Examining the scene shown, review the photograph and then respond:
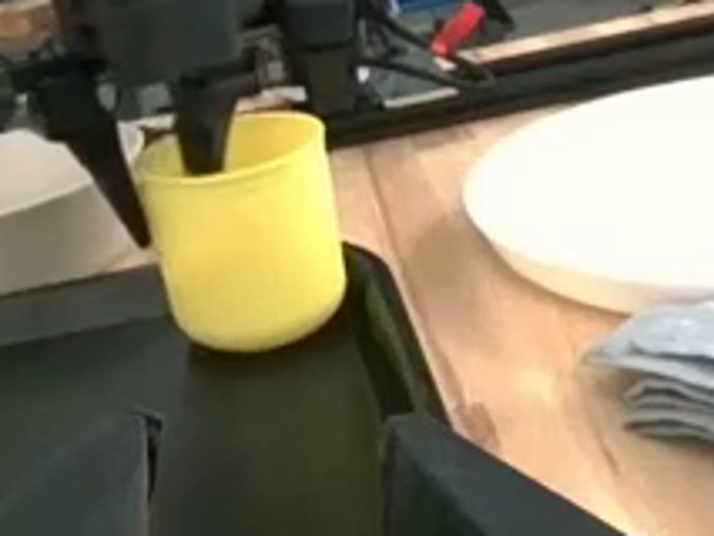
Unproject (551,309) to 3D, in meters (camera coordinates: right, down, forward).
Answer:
(0.083, 0.019, 0.503)

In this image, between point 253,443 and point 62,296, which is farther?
point 62,296

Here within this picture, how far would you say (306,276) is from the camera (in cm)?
46.7

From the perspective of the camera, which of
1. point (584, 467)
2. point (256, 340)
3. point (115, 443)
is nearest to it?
point (115, 443)

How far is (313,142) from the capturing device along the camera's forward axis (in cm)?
46.2

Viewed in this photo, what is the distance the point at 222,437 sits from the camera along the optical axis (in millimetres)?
438

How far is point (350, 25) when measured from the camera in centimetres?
73.0

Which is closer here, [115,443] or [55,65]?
[115,443]

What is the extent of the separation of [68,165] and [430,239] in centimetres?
24.3

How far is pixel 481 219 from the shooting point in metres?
0.572

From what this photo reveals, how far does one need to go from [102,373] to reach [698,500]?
0.883 feet

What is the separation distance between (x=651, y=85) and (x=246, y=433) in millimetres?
458

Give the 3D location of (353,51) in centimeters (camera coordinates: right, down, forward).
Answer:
(-0.5, -14.4, 74.8)

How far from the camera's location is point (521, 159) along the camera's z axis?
2.176ft

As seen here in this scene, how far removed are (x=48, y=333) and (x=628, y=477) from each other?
0.303 m

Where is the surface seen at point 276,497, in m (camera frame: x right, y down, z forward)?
(-0.030, 0.083, 0.396)

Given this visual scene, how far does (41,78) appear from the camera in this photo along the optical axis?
1.419ft

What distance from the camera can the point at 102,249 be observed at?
61.3 centimetres

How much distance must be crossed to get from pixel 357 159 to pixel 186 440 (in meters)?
0.331

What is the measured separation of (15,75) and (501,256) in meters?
0.256

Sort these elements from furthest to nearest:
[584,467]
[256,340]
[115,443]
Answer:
[256,340], [584,467], [115,443]

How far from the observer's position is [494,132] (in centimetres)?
73.4

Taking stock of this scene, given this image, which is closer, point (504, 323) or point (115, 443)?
point (115, 443)
